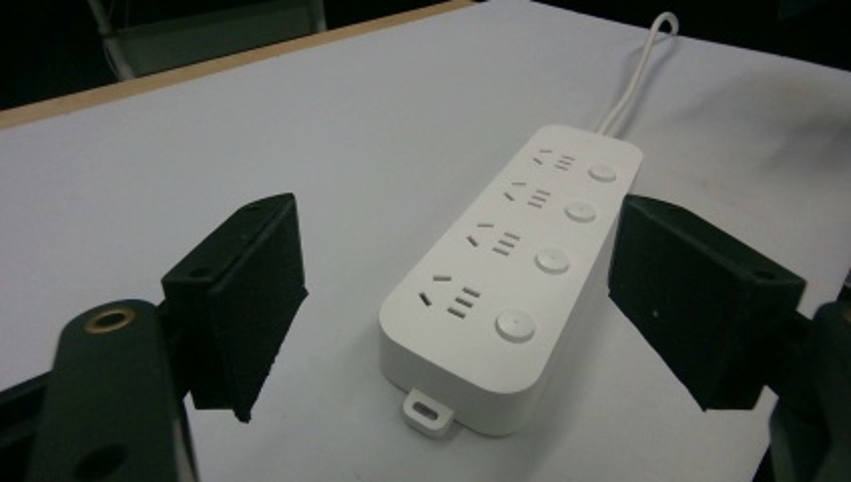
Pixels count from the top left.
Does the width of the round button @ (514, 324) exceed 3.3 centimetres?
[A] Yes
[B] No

B

